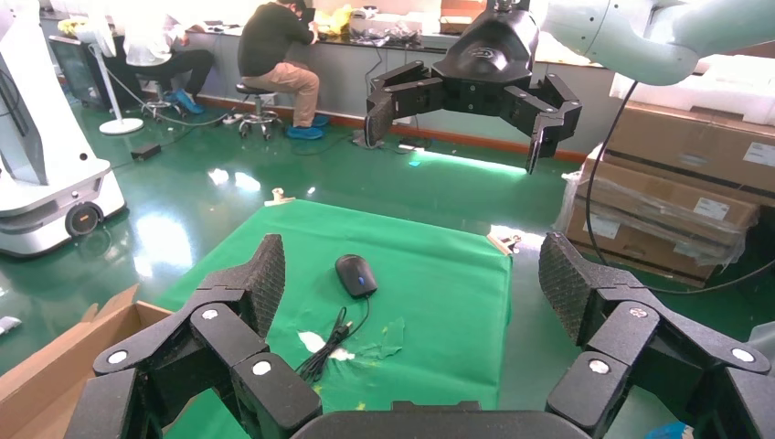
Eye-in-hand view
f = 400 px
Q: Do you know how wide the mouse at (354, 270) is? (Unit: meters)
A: 0.06 m.
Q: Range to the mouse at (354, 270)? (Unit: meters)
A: 0.73 m.
